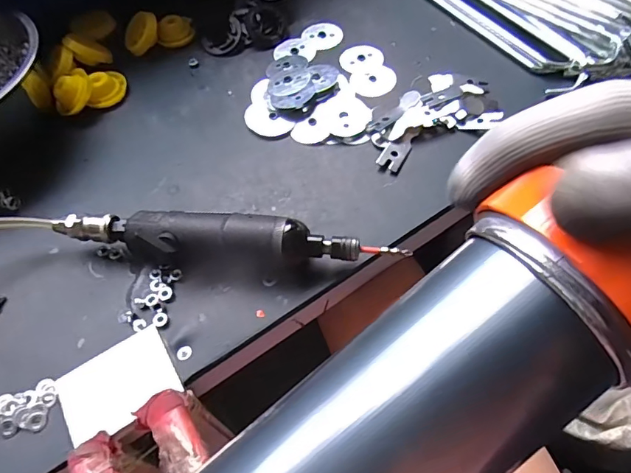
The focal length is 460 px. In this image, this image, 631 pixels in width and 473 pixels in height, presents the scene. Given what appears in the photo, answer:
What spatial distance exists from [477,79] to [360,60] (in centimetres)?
12.5

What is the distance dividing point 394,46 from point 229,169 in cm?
23.4

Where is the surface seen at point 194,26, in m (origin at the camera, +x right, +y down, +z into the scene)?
(-0.137, -0.240, 0.535)

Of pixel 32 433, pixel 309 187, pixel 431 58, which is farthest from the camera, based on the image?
pixel 431 58

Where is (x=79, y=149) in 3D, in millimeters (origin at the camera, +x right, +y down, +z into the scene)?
(-228, -85, 463)

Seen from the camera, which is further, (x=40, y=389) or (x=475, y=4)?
(x=475, y=4)

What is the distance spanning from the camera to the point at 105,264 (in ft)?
1.293

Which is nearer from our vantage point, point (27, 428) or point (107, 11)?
point (27, 428)

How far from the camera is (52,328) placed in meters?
0.369

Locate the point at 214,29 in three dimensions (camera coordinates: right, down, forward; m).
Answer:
(-0.115, -0.238, 0.536)

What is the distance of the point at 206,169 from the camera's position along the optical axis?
1.437 feet

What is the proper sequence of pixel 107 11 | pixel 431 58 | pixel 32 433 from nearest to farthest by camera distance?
pixel 32 433, pixel 431 58, pixel 107 11

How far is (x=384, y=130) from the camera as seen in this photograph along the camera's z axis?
0.432 m

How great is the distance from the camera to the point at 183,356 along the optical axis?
0.342m

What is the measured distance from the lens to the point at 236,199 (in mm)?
417

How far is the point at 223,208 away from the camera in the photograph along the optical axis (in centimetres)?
41.3

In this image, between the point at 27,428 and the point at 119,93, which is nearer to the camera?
the point at 27,428

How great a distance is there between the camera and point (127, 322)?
1.181ft

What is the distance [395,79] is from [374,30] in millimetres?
91

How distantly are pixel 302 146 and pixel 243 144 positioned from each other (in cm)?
5.7

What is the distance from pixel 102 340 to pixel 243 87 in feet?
0.924

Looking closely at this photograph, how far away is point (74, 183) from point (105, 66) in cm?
15.3

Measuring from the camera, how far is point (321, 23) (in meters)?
0.532
